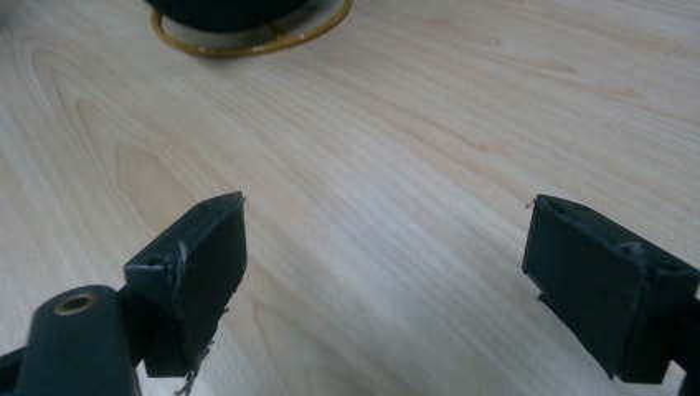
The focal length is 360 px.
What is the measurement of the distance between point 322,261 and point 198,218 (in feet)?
0.243

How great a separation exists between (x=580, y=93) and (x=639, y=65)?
0.173ft

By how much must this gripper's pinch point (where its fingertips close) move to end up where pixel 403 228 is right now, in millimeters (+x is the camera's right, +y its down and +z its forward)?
(15, 7, 43)

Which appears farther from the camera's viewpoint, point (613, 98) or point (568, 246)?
point (613, 98)

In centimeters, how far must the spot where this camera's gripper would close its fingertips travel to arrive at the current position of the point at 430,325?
4.8

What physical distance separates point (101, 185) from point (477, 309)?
18.4 centimetres

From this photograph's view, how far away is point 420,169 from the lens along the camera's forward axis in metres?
0.176

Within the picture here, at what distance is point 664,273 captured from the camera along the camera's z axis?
0.196ft

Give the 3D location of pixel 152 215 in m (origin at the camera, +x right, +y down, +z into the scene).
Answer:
(-0.091, 0.008, 0.165)

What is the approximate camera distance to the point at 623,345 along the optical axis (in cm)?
6.6

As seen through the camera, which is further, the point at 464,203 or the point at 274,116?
the point at 274,116

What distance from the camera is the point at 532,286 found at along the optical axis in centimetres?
13.7

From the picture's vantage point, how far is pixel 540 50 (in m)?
0.235

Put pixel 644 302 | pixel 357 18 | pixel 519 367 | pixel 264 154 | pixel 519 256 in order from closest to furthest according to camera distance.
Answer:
pixel 644 302
pixel 519 367
pixel 519 256
pixel 264 154
pixel 357 18

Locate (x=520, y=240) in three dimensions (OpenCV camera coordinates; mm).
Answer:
(71, 18, 149)

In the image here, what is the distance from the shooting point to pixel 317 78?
22.6 cm

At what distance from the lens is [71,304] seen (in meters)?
0.061

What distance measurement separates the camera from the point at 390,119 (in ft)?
0.653

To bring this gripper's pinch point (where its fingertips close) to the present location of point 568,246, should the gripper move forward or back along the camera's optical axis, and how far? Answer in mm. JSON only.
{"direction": "back", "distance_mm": 34}

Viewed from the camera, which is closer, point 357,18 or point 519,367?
point 519,367

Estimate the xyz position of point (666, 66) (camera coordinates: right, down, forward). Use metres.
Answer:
(0.193, -0.080, 0.217)

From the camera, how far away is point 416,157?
180mm

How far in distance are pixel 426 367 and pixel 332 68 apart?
18.3 cm

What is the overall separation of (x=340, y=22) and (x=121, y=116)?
0.164m

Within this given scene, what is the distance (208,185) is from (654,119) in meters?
0.234

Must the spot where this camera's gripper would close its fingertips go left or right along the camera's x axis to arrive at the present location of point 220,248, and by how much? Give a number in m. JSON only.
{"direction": "left", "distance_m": 0.038}

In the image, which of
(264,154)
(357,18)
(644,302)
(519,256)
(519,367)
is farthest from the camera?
(357,18)
